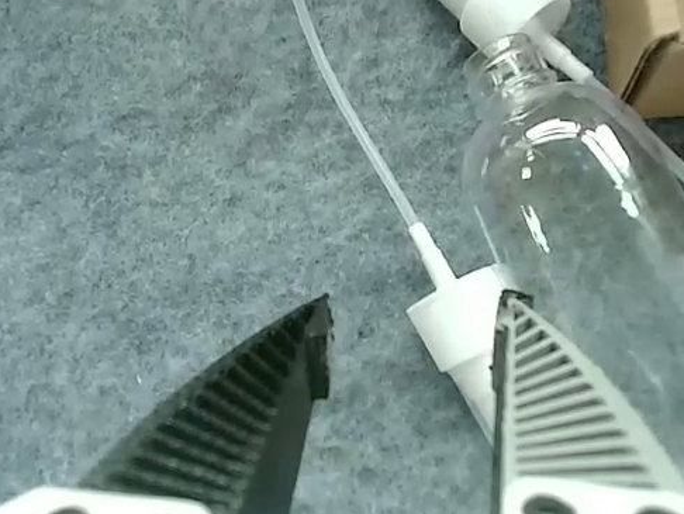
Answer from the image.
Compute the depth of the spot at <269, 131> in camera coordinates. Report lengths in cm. 18.0 centimeters
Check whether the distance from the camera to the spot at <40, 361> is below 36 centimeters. Yep
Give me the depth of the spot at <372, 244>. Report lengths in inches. 6.6 inches
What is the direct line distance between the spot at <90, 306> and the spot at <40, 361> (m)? 0.021 meters
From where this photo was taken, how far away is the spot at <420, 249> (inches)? 6.5 inches
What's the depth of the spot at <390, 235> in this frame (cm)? 16.7 centimeters
